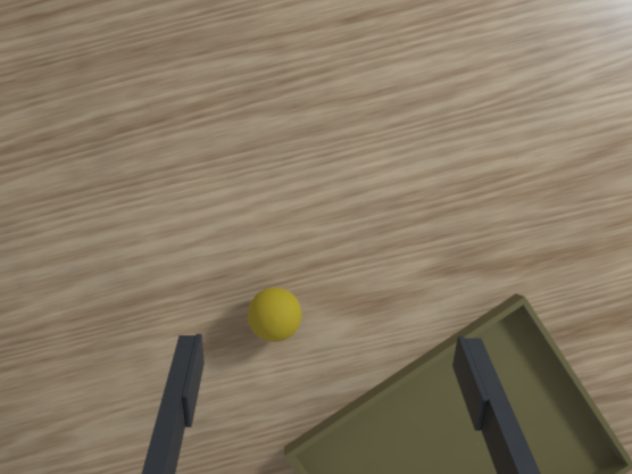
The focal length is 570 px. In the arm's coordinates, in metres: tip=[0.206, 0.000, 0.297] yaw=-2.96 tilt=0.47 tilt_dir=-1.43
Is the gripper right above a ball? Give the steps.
Ball: pixel (274, 314)
Where the gripper would land: (294, 251)
Gap right in the picture ≈ -0.016 m
Gap up in the picture ≈ -0.044 m
Picture right, in the arm's axes = (cos(yaw), sin(yaw)) = (cos(-2.96), sin(-2.96)) = (-0.984, -0.181)
Picture up, in the arm's axes = (-sin(yaw), cos(yaw)) = (0.181, -0.984)
Move = gap right · picture right + gap up · picture up = -0.016 · (-0.984, -0.181) + (-0.044) · (0.181, -0.984) = (0.008, 0.046) m
Goal = tip + move = (0.206, 0.000) + (0.008, 0.046) = (0.214, 0.046) m
Length of the move = √(0.008² + 0.046²) = 0.047 m
Lined up (within 0.02 m)? 0.047 ≥ 0.02, so no
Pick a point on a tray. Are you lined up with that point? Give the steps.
Tray: pixel (438, 437)
Where the gripper would land: (294, 251)
Gap right in the picture ≈ 0.120 m
Gap up in the picture ≈ -0.153 m
Picture right, in the arm's axes = (cos(yaw), sin(yaw)) = (cos(-2.96), sin(-2.96)) = (-0.984, -0.181)
Picture up, in the arm's axes = (-sin(yaw), cos(yaw)) = (0.181, -0.984)
Move = gap right · picture right + gap up · picture up = 0.120 · (-0.984, -0.181) + (-0.153) · (0.181, -0.984) = (-0.146, 0.129) m
Goal = tip + move = (0.206, 0.000) + (-0.146, 0.129) = (0.060, 0.129) m
Length of the move = √((-0.146)² + 0.129²) = 0.195 m
Lined up (within 0.02 m)? 0.195 ≥ 0.02, so no
